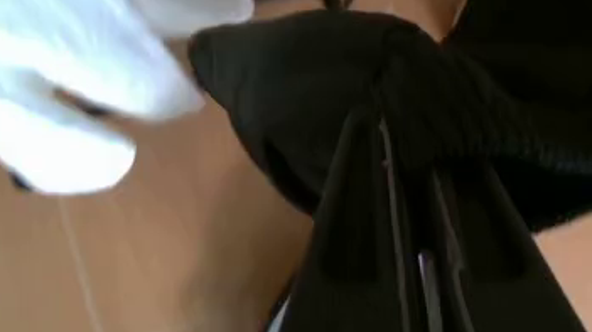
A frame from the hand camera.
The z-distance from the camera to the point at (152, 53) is 0.6 meters.
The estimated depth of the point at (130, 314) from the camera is 1.3 meters.
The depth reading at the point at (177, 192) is 1.3 meters.
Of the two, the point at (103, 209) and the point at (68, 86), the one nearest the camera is the point at (68, 86).
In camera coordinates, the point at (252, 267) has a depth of 1.3 meters.
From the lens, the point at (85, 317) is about 1.3 meters away.
